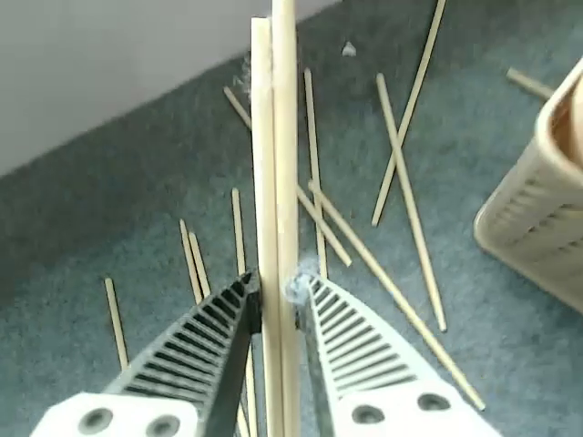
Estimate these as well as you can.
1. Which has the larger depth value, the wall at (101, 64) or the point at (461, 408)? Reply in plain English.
Between the wall at (101, 64) and the point at (461, 408), the more distant from the lens is the wall at (101, 64).
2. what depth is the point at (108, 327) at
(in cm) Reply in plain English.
In this image, the depth of the point at (108, 327) is roughly 35.1 centimeters.
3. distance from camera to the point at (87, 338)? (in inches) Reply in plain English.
The point at (87, 338) lies at roughly 14.0 inches from the camera.
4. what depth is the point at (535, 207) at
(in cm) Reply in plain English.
The point at (535, 207) has a depth from the camera of 17.7 centimeters.
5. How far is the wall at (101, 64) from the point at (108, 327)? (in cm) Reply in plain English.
Taking depth into account, the wall at (101, 64) and the point at (108, 327) are 21.9 centimeters apart.
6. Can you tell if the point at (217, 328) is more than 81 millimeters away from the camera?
Yes
